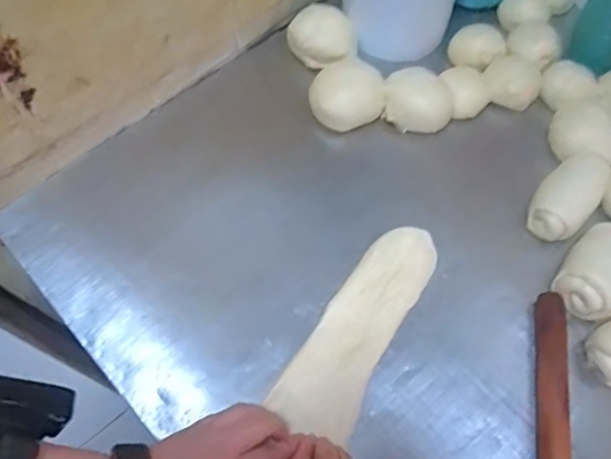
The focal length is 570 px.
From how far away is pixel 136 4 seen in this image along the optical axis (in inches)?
20.74

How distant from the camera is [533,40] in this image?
642mm

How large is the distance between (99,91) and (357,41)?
27.8cm

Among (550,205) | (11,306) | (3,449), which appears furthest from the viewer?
(11,306)

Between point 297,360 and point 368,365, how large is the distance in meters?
0.064

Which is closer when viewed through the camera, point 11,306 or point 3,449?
point 3,449

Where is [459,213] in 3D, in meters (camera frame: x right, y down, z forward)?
(0.158, -0.016, 0.569)

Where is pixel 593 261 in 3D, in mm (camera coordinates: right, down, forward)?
(263, 29, 497)

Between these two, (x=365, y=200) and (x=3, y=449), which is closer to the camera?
(x=3, y=449)

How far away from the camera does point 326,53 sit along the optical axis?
636 millimetres

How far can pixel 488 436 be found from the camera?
46.6 cm

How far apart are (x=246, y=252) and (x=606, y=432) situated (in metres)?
0.363

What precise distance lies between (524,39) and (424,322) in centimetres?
36.1

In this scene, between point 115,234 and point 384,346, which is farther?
point 115,234

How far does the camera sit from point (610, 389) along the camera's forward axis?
479mm

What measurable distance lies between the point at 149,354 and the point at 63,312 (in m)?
0.091

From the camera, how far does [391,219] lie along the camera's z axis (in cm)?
55.8

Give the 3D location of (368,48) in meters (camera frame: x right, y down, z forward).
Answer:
(0.073, -0.205, 0.650)

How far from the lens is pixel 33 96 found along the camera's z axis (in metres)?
0.517

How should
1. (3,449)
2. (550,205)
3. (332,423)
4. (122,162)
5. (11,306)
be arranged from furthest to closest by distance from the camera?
(11,306)
(122,162)
(550,205)
(332,423)
(3,449)

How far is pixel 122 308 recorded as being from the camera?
1.734ft

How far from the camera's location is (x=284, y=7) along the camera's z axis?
66.7cm

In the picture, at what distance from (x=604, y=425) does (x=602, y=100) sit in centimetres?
34.9
